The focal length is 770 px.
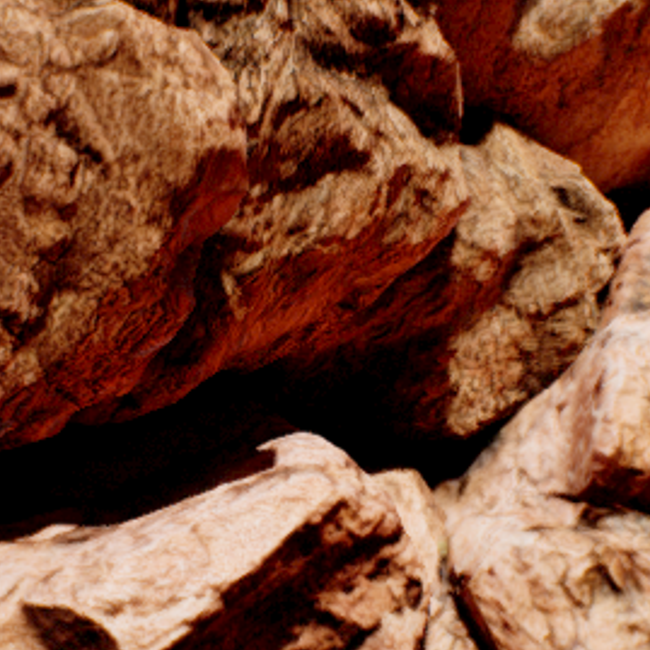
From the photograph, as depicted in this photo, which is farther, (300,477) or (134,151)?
(300,477)

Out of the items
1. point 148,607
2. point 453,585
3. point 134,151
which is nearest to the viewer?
point 134,151

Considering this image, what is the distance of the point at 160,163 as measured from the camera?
7.93m

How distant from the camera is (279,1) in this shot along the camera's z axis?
1006cm

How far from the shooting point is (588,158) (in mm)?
16219

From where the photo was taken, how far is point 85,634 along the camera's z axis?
856cm

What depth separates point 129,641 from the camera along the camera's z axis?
857 centimetres

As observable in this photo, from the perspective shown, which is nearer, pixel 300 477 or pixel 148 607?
pixel 148 607

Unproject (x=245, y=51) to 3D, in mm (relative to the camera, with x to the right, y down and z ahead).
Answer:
(-1039, -3406, 9881)

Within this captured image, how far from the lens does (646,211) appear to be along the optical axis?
1649 centimetres

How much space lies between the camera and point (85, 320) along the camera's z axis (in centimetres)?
853

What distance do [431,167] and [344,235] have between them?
171cm

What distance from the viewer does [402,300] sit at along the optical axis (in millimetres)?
14036

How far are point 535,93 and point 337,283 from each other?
5.83m

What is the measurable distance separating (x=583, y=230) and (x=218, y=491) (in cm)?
845

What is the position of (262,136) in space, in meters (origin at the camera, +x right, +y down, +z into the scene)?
(-0.84, -2.38, 9.99)

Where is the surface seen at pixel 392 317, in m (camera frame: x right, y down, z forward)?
(1.18, -0.10, 14.19)

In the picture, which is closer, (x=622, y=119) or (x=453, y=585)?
(x=453, y=585)

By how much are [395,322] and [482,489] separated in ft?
12.0

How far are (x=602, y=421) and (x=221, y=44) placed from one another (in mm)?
7667

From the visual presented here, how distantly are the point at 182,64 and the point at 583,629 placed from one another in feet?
31.0

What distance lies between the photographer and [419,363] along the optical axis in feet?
48.7

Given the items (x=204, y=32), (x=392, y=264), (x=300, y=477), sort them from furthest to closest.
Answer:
(x=392, y=264) → (x=300, y=477) → (x=204, y=32)
